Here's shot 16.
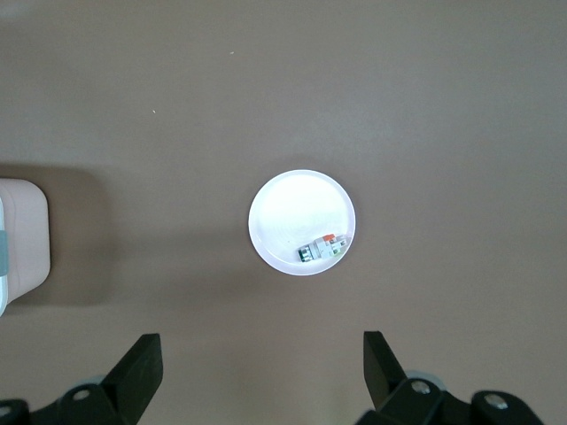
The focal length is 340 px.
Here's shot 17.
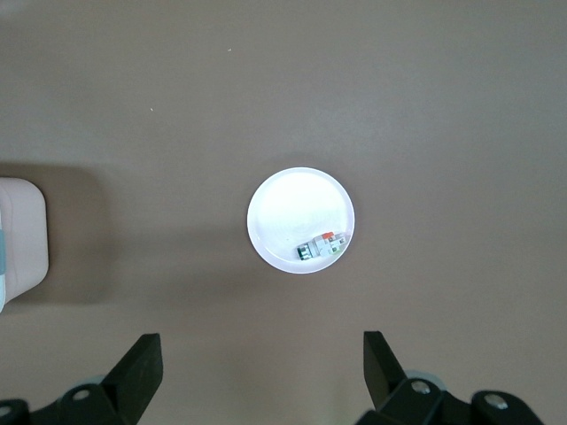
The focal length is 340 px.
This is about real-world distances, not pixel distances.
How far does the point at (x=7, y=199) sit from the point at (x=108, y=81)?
246 mm

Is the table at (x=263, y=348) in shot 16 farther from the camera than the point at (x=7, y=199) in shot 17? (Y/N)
Y

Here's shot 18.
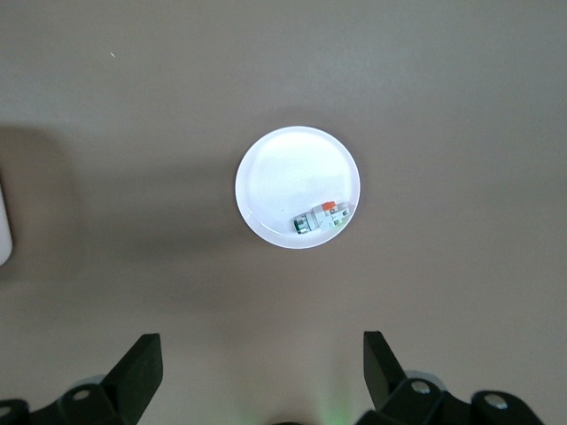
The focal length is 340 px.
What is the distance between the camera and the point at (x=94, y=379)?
624 mm

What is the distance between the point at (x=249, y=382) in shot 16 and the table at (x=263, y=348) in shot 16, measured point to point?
74 mm

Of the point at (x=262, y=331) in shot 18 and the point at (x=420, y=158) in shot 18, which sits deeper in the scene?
the point at (x=262, y=331) in shot 18

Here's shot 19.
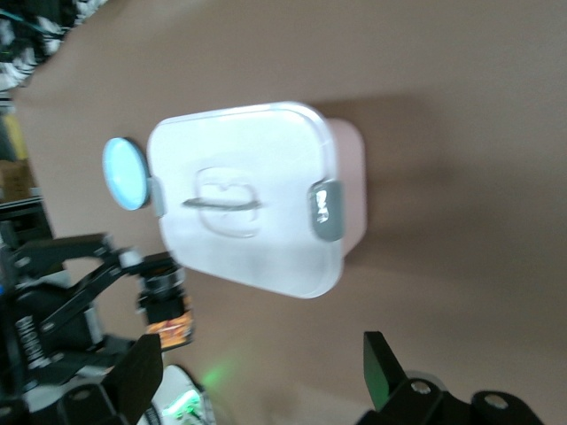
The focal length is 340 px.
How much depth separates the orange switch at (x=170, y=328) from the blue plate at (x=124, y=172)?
601 mm

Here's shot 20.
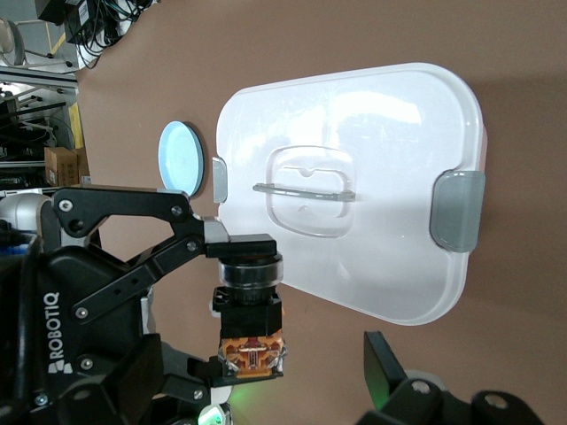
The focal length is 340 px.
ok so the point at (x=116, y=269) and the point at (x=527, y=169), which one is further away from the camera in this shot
the point at (x=527, y=169)

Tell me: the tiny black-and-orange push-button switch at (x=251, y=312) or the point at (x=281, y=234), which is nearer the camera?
the tiny black-and-orange push-button switch at (x=251, y=312)

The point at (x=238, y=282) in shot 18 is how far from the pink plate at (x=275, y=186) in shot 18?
175 mm

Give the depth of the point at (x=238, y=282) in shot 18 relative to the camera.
570 mm

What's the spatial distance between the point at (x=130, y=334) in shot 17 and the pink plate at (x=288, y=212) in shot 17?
374 mm

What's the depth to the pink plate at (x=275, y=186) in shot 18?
521 mm

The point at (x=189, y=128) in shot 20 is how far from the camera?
756 mm

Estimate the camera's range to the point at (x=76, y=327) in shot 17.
637 mm

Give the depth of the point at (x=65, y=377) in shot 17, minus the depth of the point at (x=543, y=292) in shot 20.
283 mm

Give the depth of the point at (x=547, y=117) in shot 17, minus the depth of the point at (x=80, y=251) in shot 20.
406 mm

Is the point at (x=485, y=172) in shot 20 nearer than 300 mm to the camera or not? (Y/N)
N

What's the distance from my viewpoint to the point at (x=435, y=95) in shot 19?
418 mm

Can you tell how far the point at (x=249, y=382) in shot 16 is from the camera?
647 mm

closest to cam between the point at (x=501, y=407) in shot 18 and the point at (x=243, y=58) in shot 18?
the point at (x=501, y=407) in shot 18

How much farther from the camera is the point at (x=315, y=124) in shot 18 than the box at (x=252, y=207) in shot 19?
66 mm

